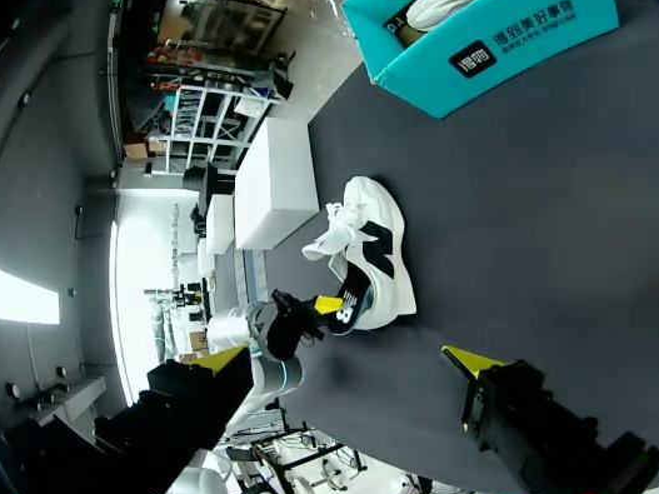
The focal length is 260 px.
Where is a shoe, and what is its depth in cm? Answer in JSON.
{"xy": [362, 241], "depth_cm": 43.3}
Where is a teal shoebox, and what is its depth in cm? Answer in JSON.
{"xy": [487, 50], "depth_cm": 22.5}
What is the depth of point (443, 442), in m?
0.37
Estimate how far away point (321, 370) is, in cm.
71.0
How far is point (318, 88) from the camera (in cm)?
225.6
